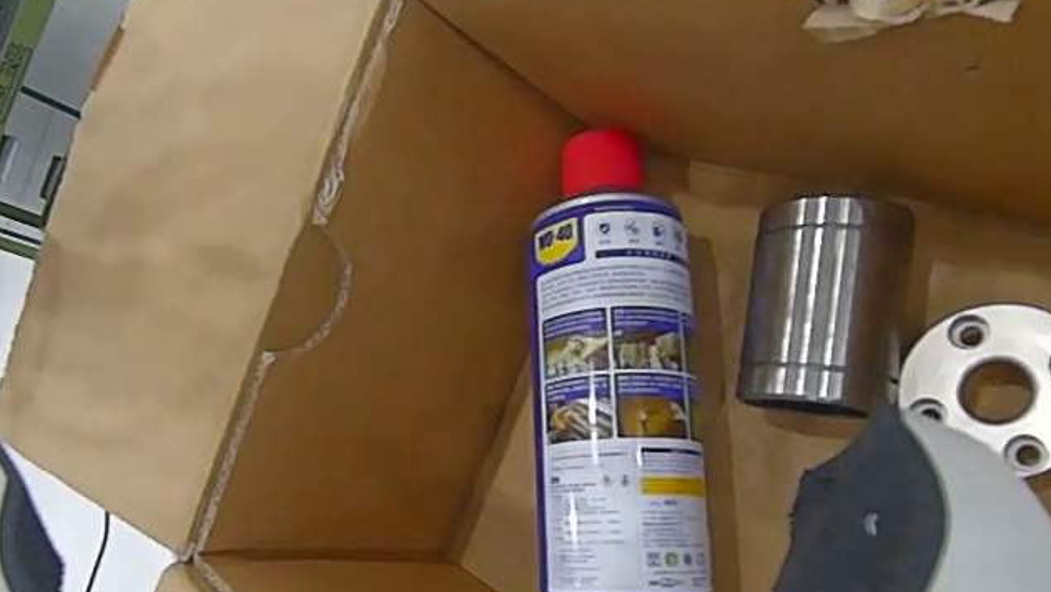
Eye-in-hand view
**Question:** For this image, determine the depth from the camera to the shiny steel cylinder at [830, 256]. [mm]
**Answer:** Roughly 263 millimetres.

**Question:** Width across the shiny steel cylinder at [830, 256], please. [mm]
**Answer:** Around 50 millimetres, I'd say.

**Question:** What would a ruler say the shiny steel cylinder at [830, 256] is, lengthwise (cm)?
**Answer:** I'd say 7.4 centimetres.

